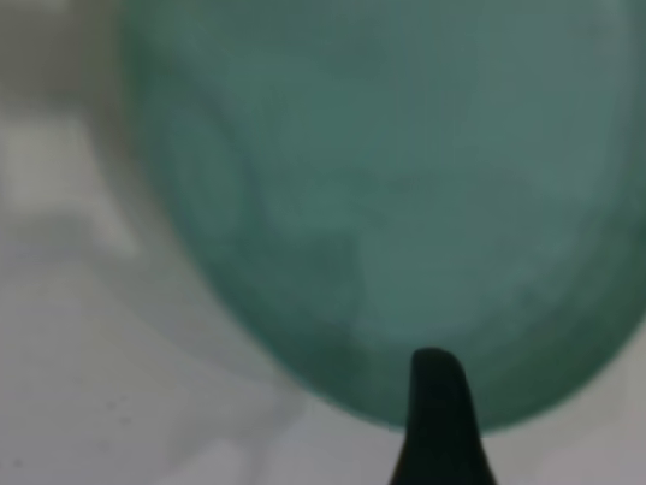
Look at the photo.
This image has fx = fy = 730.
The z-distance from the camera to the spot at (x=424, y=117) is 0.214 metres.
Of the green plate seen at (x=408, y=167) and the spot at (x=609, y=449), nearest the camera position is the green plate seen at (x=408, y=167).
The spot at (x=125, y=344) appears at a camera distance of 0.178 metres.
